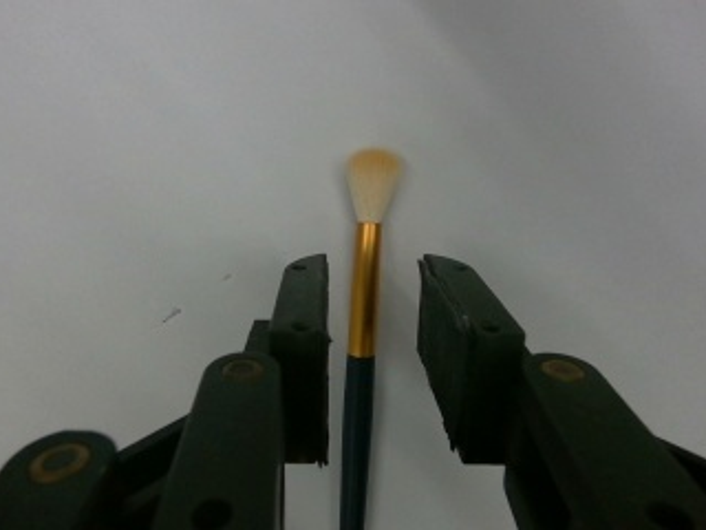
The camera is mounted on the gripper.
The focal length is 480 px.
Find the distance between the point at (693, 281) and the camera.
(a) 29 centimetres
(b) 63 centimetres
(c) 13 centimetres
(d) 6 centimetres
Answer:
c
Please report the distance between the lens and the point at (287, 244).
(a) 61 centimetres
(b) 13 centimetres
(c) 28 centimetres
(d) 133 centimetres
Answer:
b
Find the depth of the point at (5, 186).
(a) 27 centimetres
(b) 59 centimetres
(c) 12 centimetres
Answer:
c
How far away from the viewer does the point at (140, 420) sit?
(a) 7 centimetres
(b) 3 centimetres
(c) 13 centimetres
(d) 28 centimetres
Answer:
c
I want to know how far the point at (287, 244) is from the point at (140, 420). Round it.
Answer:
7 centimetres
Depth estimate for the point at (38, 100), please.
(a) 42 centimetres
(b) 18 centimetres
(c) 28 centimetres
(d) 12 centimetres
Answer:
d
How far back from the lens is the point at (662, 177)?
(a) 8 centimetres
(b) 13 centimetres
(c) 5 centimetres
(d) 20 centimetres
Answer:
b
